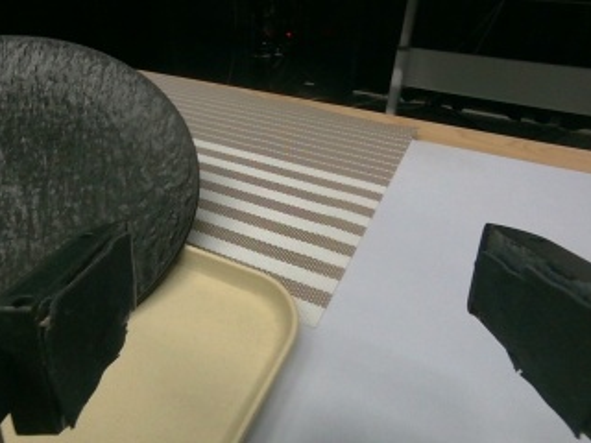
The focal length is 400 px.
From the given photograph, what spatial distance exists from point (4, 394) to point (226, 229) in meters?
0.209

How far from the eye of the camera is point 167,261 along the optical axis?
8.68 inches

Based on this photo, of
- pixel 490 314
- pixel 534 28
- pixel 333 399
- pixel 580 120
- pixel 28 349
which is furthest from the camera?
pixel 580 120

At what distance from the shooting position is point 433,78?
1.598m

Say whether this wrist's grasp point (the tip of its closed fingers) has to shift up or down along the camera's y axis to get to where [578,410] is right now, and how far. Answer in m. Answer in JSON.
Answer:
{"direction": "down", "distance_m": 0.023}

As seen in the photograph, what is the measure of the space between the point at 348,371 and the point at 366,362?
0.010 metres

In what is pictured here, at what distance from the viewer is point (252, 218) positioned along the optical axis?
276mm

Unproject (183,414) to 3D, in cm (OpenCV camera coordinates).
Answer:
(-4.7, 8.1, 16.4)

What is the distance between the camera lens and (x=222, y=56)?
1552 mm

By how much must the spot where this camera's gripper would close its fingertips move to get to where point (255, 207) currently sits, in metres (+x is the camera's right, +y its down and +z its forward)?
(-0.028, -0.016, 0.174)

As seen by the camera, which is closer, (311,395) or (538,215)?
(311,395)

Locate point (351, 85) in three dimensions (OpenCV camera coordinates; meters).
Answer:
(0.237, -0.580, 1.736)

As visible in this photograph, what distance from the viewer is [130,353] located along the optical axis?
0.184m

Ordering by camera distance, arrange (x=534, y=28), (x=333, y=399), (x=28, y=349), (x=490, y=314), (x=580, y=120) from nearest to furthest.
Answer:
(x=28, y=349), (x=490, y=314), (x=333, y=399), (x=534, y=28), (x=580, y=120)

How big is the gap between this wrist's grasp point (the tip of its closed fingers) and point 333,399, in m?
0.098

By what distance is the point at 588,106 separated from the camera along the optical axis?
1451 mm

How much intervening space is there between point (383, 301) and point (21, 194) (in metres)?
0.230

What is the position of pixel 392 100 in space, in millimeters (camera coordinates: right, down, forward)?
(381, -481, 1629)

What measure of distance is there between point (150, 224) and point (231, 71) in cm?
147.4

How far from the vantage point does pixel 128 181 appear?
24.7 cm

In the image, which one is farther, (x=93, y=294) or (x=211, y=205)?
(x=211, y=205)

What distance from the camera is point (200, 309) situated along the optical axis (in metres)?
0.208

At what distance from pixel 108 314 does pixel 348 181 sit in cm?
26.1

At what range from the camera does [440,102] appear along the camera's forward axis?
6.480 feet

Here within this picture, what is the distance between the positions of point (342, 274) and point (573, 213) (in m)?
0.183

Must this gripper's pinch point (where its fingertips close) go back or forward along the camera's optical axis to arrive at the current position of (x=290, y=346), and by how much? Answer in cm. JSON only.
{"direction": "forward", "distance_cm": 6.9}
